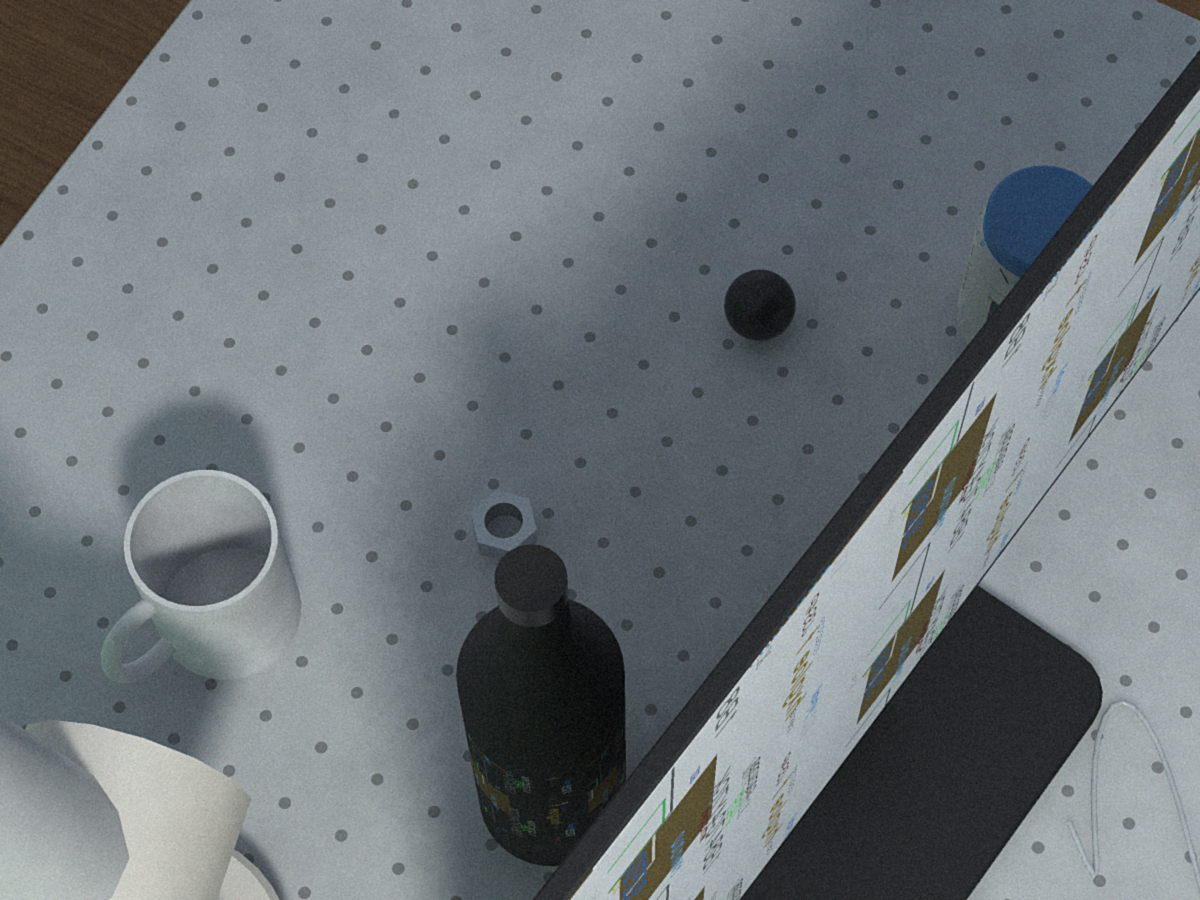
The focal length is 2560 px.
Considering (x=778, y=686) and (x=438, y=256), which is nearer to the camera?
(x=778, y=686)

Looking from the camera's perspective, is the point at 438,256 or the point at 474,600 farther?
the point at 438,256

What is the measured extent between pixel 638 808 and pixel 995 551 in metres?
0.45

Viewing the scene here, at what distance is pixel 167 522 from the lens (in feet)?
4.33

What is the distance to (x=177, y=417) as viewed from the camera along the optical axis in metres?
1.41

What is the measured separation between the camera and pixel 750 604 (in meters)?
1.36

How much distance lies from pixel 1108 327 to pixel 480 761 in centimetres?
35.0

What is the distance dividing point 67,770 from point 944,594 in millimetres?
407

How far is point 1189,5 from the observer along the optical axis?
2645 millimetres

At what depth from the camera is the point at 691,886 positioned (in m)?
1.05

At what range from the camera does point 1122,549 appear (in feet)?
4.50

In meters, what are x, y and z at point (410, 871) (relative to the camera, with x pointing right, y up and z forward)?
(-0.097, -0.215, 1.304)

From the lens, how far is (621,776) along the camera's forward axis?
4.101ft

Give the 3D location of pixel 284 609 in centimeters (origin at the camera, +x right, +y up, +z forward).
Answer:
(-16.3, -8.2, 132.0)

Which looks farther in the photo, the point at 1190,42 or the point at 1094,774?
the point at 1190,42

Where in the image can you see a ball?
(759, 305)

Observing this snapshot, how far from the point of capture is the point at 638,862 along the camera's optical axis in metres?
0.91

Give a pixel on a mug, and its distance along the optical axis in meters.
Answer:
[204, 564], 1.372 meters

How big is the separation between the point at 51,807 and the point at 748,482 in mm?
484
